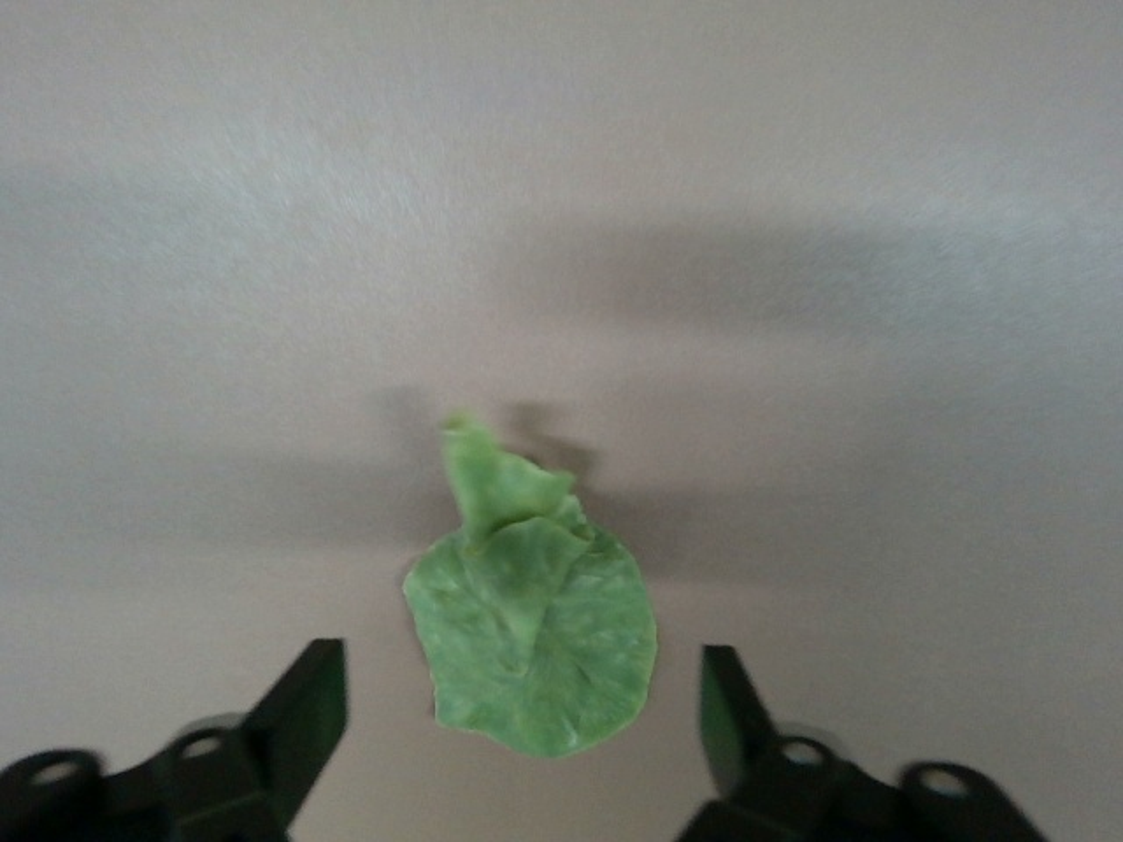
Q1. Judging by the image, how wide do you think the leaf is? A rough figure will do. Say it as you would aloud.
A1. ninety-three millimetres

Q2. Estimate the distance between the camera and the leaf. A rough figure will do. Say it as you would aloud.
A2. two hundred forty-five millimetres

